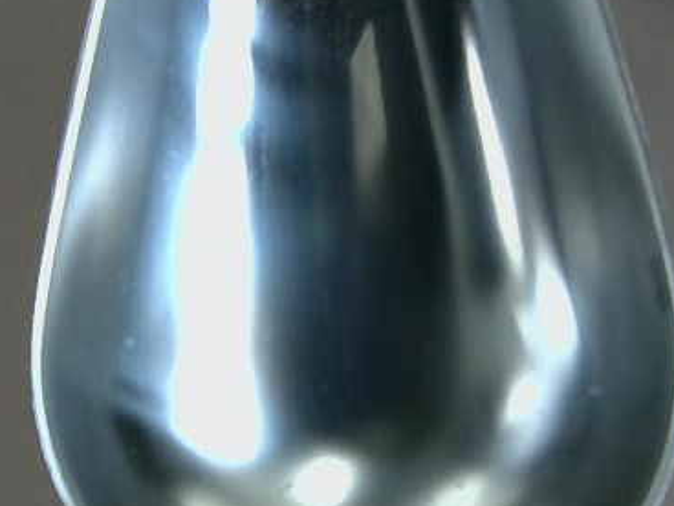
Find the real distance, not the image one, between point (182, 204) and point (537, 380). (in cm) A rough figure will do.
Best guess: 7 cm.

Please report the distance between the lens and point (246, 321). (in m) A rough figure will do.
It's roughly 0.15 m from the lens.

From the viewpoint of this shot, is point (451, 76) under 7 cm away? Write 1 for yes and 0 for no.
0

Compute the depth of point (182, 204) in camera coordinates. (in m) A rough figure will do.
I'd say 0.15 m.

